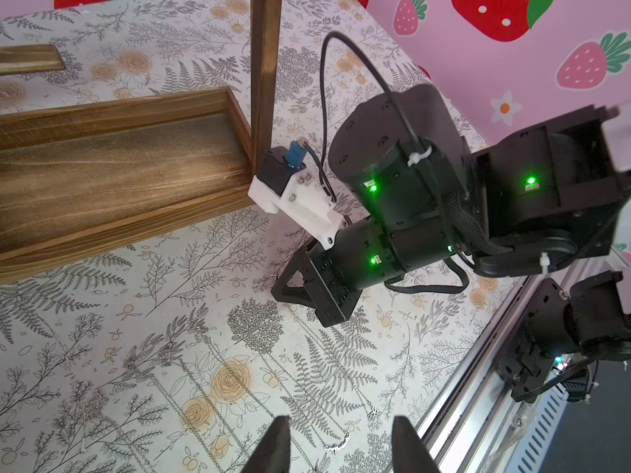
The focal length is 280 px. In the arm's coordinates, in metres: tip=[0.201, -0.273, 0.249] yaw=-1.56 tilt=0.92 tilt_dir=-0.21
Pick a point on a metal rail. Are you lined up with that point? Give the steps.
Metal rail: at (471, 396)
Going straight down, the gripper lands at: (286, 406)
Gap right in the image ≈ 0.239 m
Gap up in the image ≈ 0.009 m
Image right, in the arm's axes = (cos(yaw), sin(yaw)) = (cos(-1.56), sin(-1.56)) = (0.011, -1.000)
Image up, in the arm's axes = (-sin(yaw), cos(yaw)) = (1.000, 0.011)
Move = gap right × image right + gap up × image up = 0.239 × (0.011, -1.000) + 0.009 × (1.000, 0.011) = (0.012, -0.239) m
Target = tip + move = (0.201, -0.273) + (0.012, -0.239) = (0.213, -0.512) m
Length of the move = √(0.012² + (-0.239)²) = 0.239 m
Lined up (within 0.02 m)? 0.239 ≥ 0.02, so no
